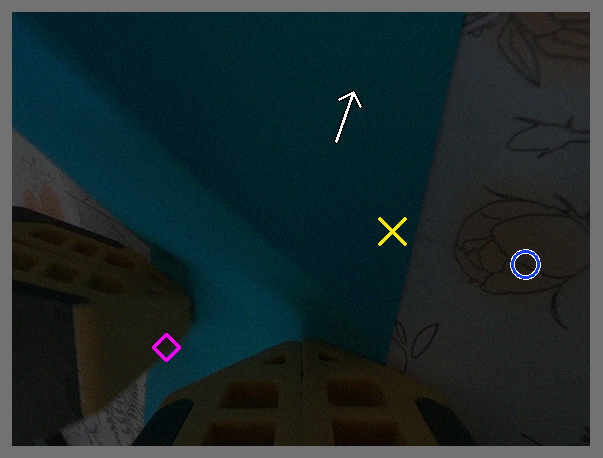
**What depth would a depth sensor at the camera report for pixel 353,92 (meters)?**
Approx. 0.065 meters.

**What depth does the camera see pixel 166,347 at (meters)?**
Approx. 0.118 meters.

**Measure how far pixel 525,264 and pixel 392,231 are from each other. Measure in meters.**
Approx. 0.023 meters.

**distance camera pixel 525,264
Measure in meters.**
Approx. 0.056 meters.

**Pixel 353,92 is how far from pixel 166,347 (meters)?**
Approx. 0.100 meters.

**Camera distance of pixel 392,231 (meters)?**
Approx. 0.069 meters.

